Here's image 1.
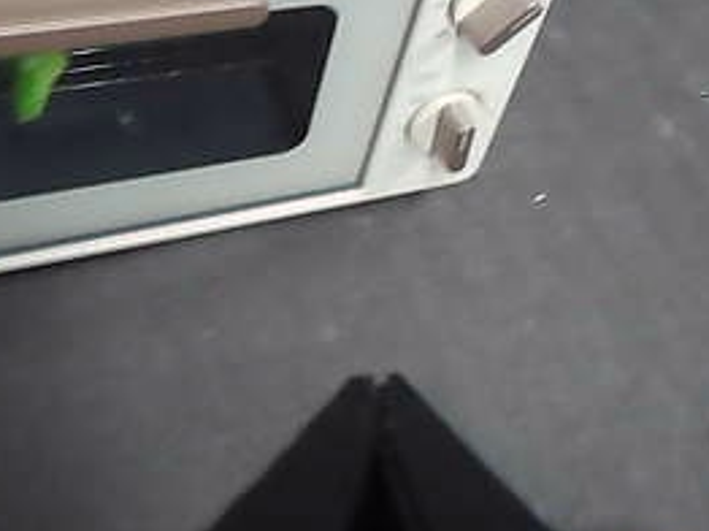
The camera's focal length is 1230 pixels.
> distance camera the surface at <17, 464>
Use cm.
50.2 centimeters
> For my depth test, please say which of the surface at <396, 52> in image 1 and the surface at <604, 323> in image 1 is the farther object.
The surface at <604, 323> in image 1
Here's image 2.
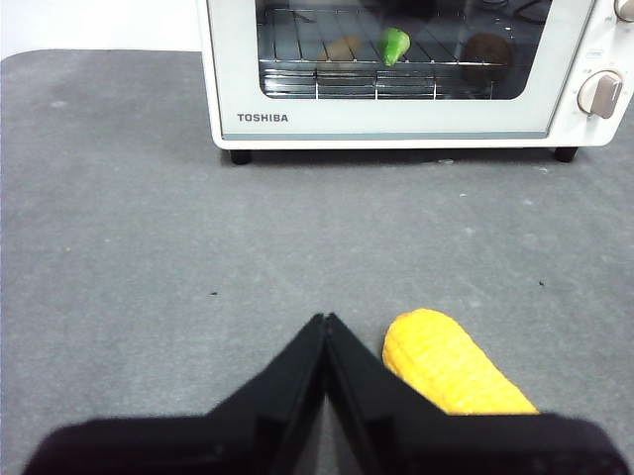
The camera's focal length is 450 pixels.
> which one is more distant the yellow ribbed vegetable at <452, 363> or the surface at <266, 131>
The surface at <266, 131>
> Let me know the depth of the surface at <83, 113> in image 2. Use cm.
49.4 centimeters
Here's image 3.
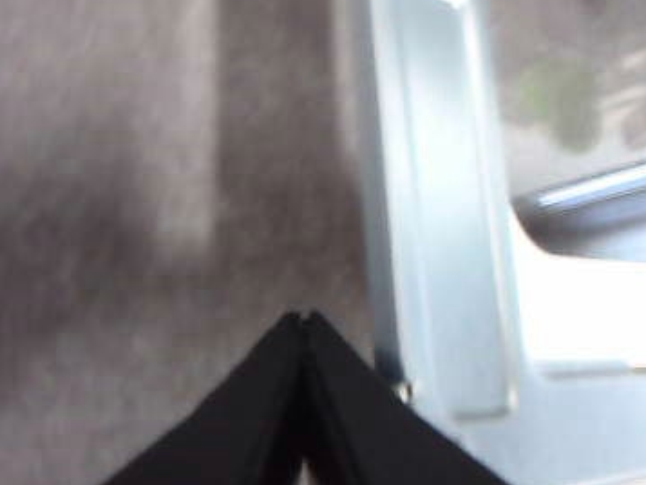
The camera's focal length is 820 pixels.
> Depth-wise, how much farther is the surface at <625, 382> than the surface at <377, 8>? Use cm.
2.9 centimeters
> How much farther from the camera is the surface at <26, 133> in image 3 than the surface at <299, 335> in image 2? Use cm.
3.0 centimeters
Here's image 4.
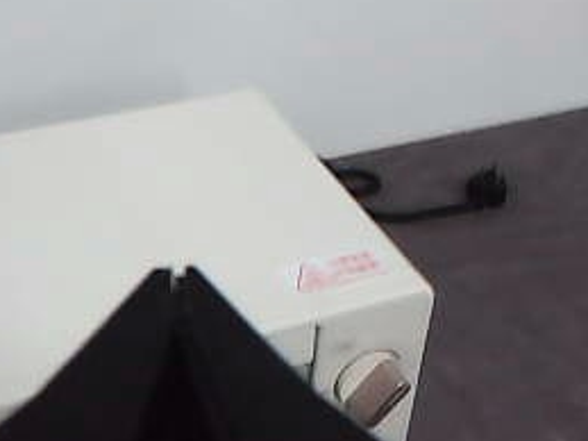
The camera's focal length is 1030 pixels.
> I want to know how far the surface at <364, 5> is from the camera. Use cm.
89.6 centimeters
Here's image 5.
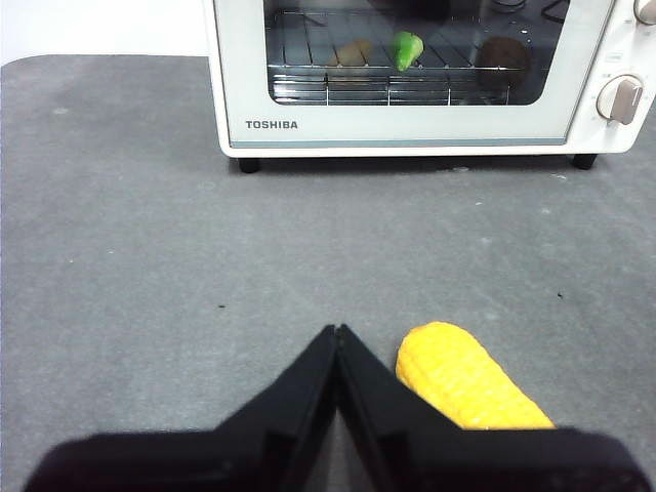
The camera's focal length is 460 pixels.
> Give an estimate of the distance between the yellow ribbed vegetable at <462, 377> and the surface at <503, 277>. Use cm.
14.3 centimeters
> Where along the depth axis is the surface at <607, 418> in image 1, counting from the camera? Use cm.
57.2 centimeters
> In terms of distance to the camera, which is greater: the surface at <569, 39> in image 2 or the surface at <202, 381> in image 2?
The surface at <569, 39> in image 2
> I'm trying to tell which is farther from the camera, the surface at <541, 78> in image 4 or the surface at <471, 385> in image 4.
The surface at <541, 78> in image 4
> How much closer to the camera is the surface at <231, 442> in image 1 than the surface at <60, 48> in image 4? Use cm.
25.7 centimeters
